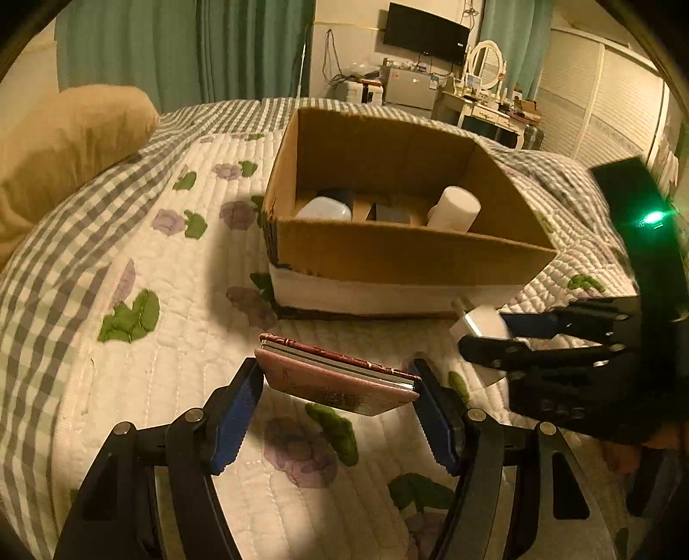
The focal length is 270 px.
Of point (x=377, y=456) and point (x=417, y=515), the one nearer the lens is point (x=417, y=515).
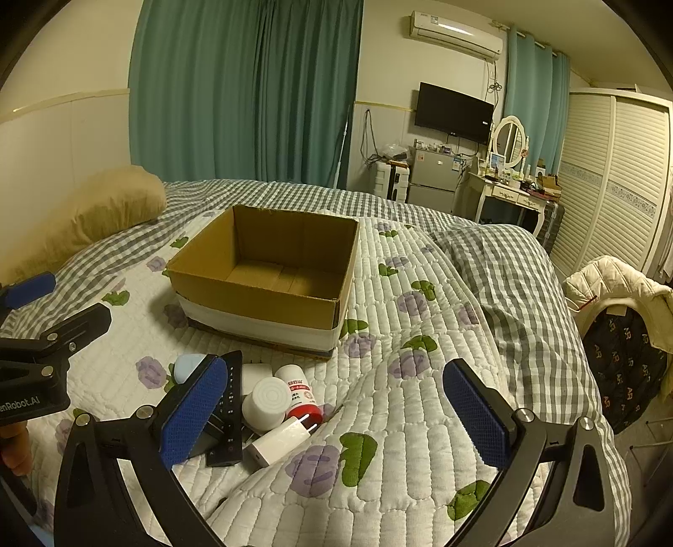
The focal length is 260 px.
Of point (x=251, y=469) and point (x=351, y=98), the one nearer the lens is point (x=251, y=469).
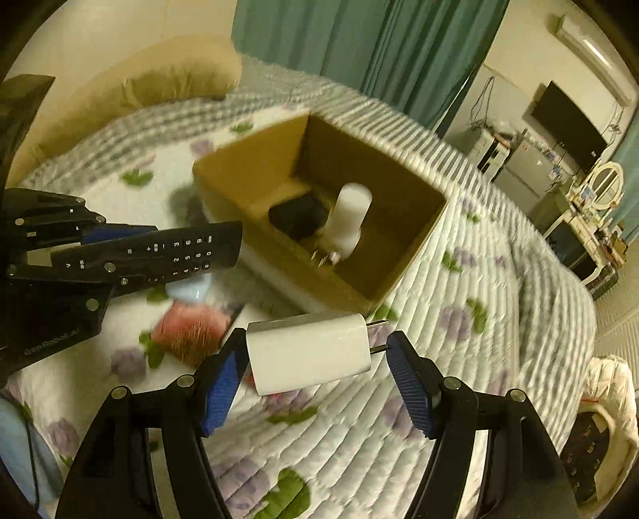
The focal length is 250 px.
Of point (x=223, y=303) and point (x=303, y=90), the one nearer the lens is point (x=223, y=303).
